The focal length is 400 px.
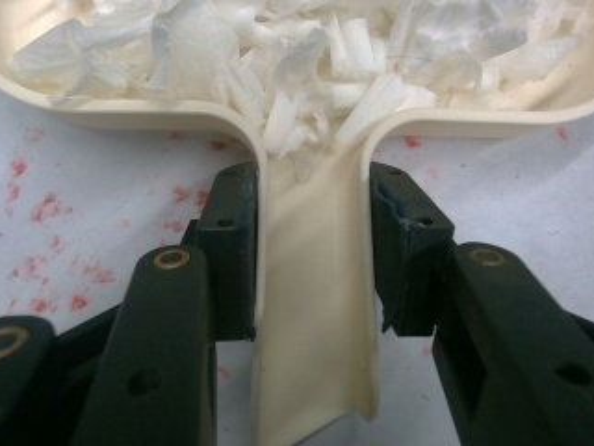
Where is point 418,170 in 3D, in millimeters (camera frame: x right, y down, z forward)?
(35, -15, 116)

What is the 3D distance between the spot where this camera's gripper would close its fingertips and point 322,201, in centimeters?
0.8

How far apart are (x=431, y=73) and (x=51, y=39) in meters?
0.096

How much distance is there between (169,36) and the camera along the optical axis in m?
0.095

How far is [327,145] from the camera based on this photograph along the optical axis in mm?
101

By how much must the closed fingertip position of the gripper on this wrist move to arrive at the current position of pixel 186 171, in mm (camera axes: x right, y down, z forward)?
(-33, -10, 3)

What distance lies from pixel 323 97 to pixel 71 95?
0.199 feet

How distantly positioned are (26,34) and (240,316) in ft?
0.320

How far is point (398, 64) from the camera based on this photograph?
0.103 metres

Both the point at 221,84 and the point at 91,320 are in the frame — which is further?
the point at 221,84

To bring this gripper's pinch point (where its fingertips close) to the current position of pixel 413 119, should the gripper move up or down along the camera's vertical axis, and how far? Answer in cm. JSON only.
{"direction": "up", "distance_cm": 2.0}

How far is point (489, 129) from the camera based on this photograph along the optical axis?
102mm

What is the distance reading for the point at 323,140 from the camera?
101 mm

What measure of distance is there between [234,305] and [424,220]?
0.125 feet

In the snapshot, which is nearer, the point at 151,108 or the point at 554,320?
the point at 554,320

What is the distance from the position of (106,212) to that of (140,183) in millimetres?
12

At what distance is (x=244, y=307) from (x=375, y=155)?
5.8cm

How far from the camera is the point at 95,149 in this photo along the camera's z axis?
110 mm

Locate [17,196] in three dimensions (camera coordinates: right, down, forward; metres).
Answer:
(-0.076, -0.007, 0.107)

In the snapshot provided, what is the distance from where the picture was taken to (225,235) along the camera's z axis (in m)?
0.069

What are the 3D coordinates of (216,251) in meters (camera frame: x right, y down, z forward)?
(-0.014, 0.005, 0.070)

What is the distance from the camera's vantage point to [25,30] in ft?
0.348

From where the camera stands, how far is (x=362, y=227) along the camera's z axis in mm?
93

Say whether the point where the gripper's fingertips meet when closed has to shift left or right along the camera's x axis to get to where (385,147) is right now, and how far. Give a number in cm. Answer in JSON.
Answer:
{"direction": "right", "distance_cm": 2.2}

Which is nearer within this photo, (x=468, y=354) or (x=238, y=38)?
(x=468, y=354)
